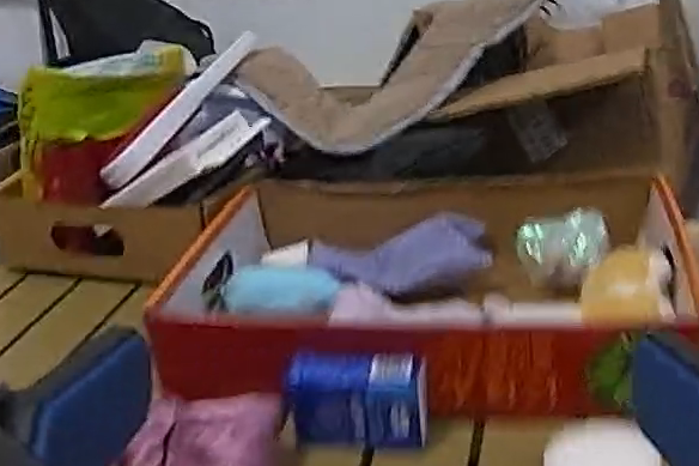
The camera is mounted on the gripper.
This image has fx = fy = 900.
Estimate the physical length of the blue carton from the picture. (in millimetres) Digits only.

75

